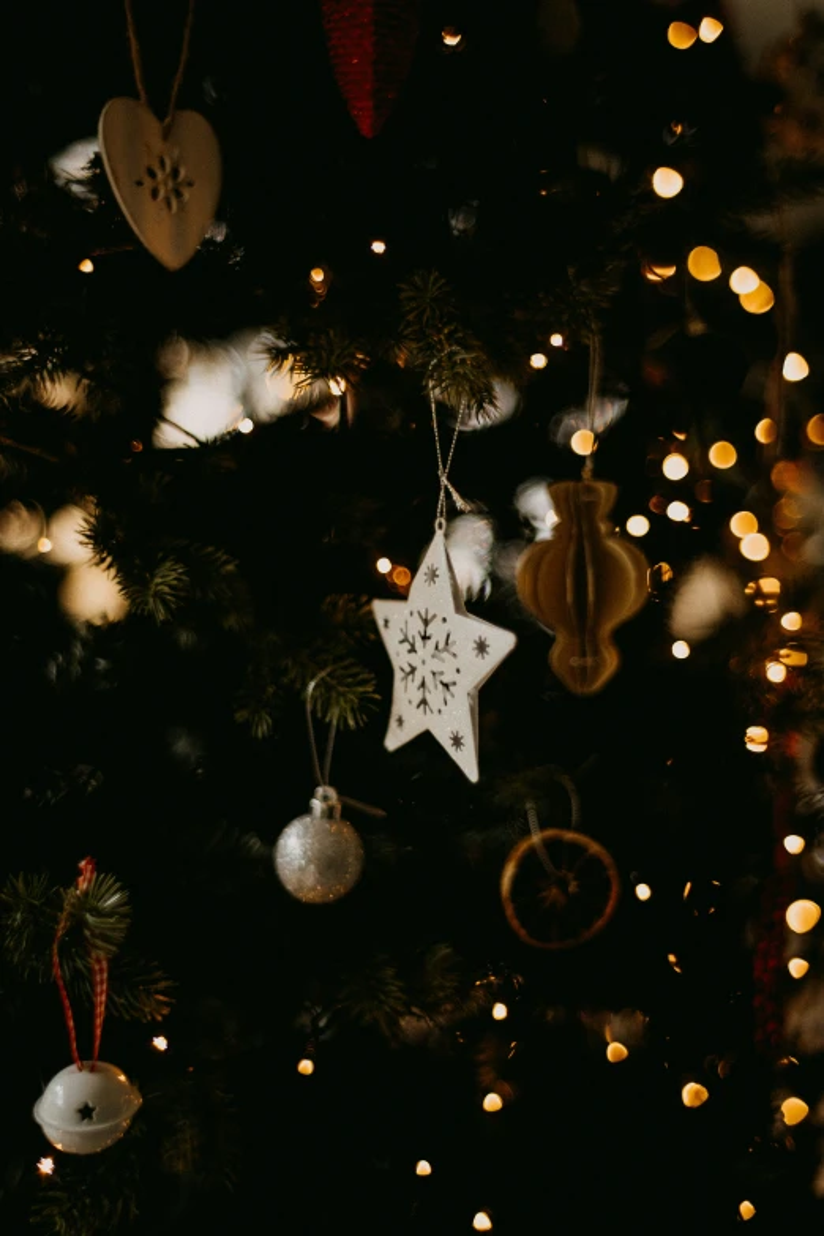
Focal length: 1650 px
Query: What's the depth of the spot at <690, 622> in this frame?
a) 169.3 centimeters
b) 77.1 centimeters
c) 35.1 centimeters
d) 16.0 centimeters
Result: b
Query: Is the spot at <254, 455> more in the foreground than the red ribbon seen at <95, 971>?
a) No
b) Yes
Result: a
Query: I want to know how far the red ribbon seen at <95, 971> is from the silver glitter bauble seen at <319, 851>.
a) 92.8 centimeters
b) 21.3 centimeters
c) 44.5 centimeters
d) 10.2 centimeters
Result: d
